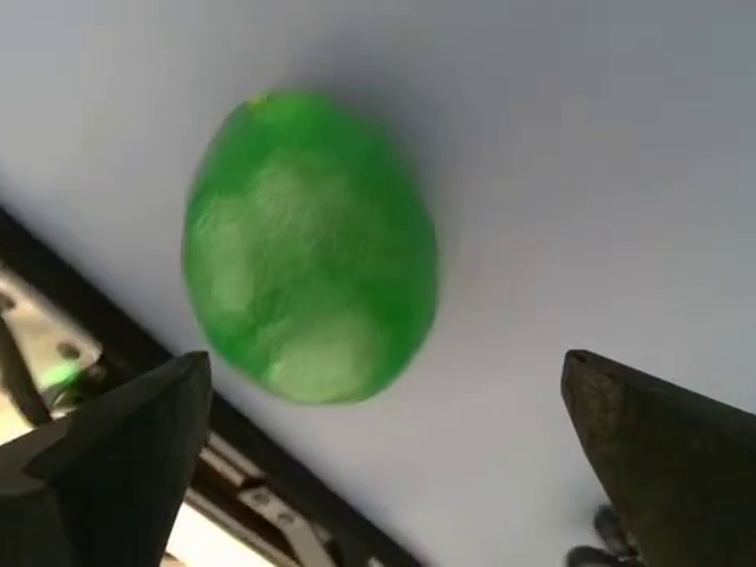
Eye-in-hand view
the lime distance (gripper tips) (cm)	3.3
